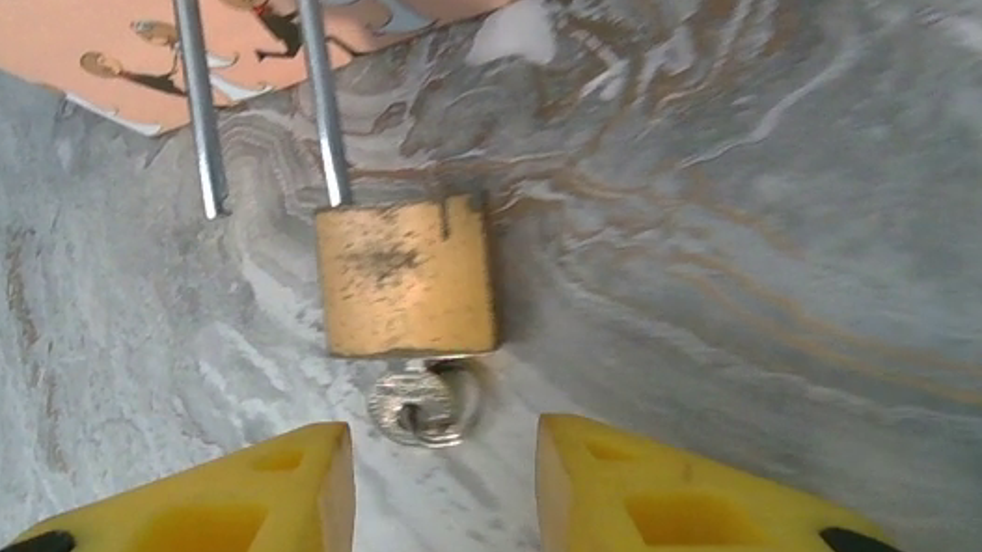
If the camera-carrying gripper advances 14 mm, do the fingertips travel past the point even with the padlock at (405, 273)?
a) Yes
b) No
b
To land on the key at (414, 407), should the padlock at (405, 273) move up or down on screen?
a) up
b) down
b
